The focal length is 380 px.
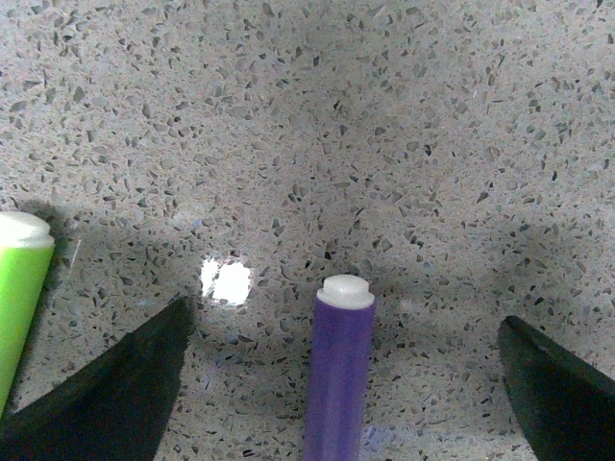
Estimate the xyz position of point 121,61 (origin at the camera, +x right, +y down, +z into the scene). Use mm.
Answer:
(-47, -44, 97)

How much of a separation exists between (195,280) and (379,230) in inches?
2.02

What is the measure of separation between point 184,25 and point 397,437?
12.6 cm

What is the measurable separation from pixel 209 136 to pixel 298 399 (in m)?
0.07

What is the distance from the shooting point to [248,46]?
0.323 ft

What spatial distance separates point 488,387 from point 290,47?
10.9cm

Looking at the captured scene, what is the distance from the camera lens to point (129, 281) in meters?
0.10

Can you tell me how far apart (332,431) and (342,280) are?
0.04 m

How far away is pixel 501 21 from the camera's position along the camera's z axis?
4.02 inches

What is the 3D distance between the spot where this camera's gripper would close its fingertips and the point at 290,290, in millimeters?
15

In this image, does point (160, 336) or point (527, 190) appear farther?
point (527, 190)

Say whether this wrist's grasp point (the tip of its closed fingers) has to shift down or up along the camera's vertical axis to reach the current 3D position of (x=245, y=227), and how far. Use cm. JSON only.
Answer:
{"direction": "up", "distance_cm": 2.4}

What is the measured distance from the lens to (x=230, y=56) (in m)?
0.10

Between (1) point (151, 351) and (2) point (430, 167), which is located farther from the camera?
(2) point (430, 167)

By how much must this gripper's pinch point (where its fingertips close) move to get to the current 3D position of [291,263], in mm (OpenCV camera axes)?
(-13, -14, 2)

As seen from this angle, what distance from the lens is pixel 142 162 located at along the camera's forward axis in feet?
0.33

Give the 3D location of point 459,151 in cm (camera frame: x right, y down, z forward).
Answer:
(4.2, -2.3, 10.4)

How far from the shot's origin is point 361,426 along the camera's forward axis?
10.9cm

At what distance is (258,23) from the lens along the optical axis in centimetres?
9.8

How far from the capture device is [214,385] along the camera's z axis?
0.10 metres

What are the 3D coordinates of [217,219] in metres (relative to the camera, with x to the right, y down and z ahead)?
(-0.024, -0.004, 0.101)

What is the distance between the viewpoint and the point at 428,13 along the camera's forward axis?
10.1cm

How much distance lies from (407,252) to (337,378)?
0.04m

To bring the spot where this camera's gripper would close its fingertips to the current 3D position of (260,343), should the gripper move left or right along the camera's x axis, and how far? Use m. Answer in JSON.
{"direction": "left", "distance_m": 0.022}
